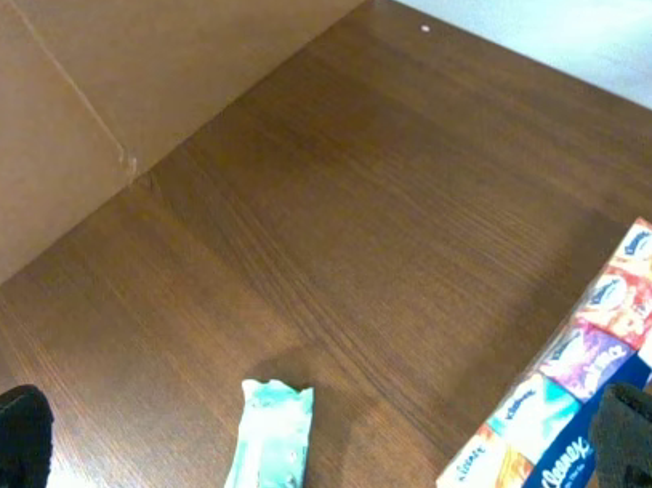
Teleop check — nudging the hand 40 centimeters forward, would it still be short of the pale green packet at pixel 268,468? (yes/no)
no
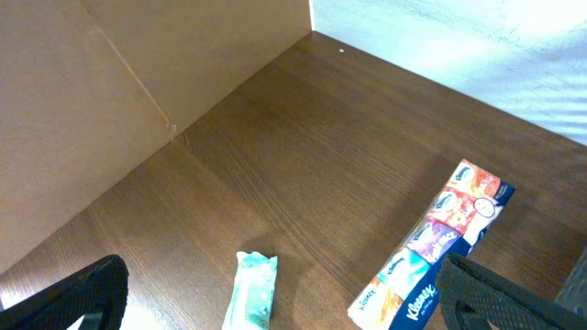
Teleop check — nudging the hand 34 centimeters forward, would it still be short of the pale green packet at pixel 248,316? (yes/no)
no
